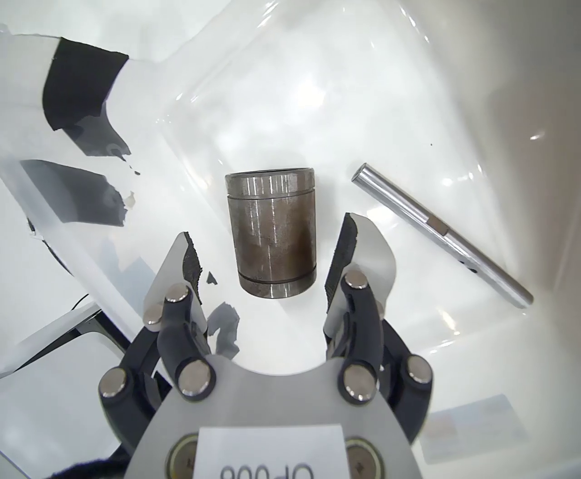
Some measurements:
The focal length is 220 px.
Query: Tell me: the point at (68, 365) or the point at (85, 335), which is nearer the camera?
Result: the point at (68, 365)
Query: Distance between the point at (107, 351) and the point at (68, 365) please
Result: ~62 millimeters
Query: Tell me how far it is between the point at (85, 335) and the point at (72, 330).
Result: ~37 millimeters
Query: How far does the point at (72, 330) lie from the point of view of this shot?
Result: ~358 millimeters
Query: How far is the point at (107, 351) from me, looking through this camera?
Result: ~356 millimeters
